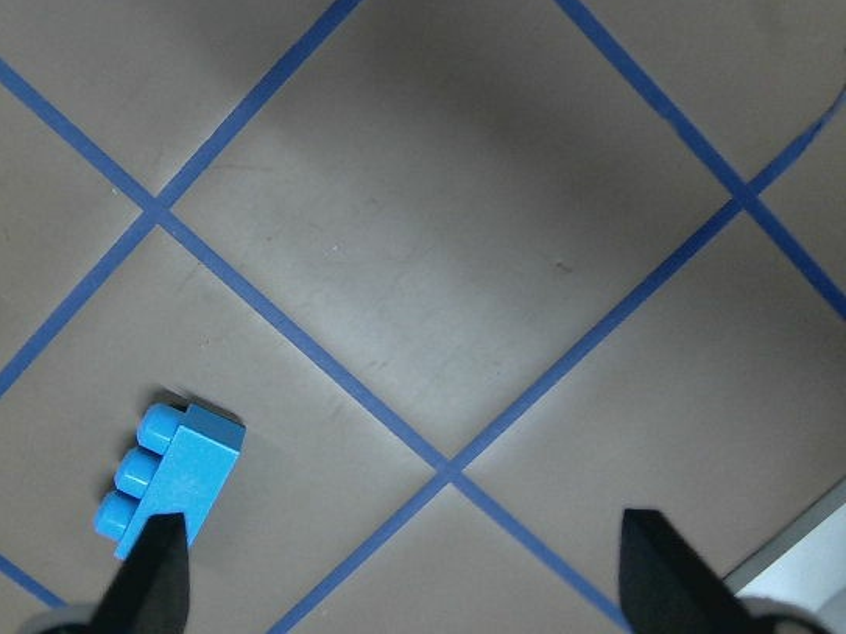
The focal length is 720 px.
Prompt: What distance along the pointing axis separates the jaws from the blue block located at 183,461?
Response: About 23.5 centimeters

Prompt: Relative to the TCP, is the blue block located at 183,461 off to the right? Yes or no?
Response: No

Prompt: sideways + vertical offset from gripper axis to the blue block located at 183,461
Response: Left 10.8 centimeters; down 8.1 centimeters

